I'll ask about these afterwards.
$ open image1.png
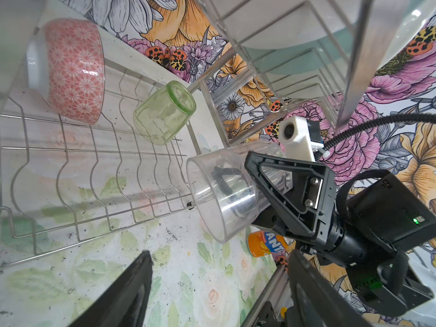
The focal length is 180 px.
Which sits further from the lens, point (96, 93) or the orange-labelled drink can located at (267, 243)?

The orange-labelled drink can located at (267, 243)

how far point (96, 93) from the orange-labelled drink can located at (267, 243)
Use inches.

19.6 in

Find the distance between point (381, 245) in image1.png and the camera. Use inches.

7.9 in

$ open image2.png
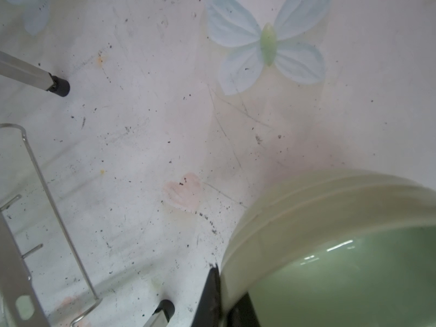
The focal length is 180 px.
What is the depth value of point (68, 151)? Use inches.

7.6 in

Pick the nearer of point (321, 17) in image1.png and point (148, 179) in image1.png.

Point (321, 17) in image1.png

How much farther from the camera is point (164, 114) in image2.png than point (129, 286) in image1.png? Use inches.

4.0 in

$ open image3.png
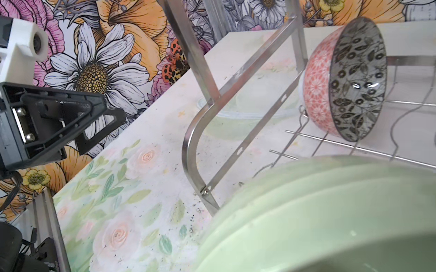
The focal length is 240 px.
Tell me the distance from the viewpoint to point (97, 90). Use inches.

25.1 in

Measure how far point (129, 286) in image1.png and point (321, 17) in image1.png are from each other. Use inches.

5.9 in

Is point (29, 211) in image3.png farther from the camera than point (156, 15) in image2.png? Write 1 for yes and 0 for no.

1

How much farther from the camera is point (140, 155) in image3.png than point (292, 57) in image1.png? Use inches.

15.5 in

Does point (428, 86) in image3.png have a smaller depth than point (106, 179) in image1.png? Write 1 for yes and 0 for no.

0

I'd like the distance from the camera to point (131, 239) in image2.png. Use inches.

6.9 in

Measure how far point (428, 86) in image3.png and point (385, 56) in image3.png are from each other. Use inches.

4.7 in

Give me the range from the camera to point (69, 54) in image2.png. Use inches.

7.8 in

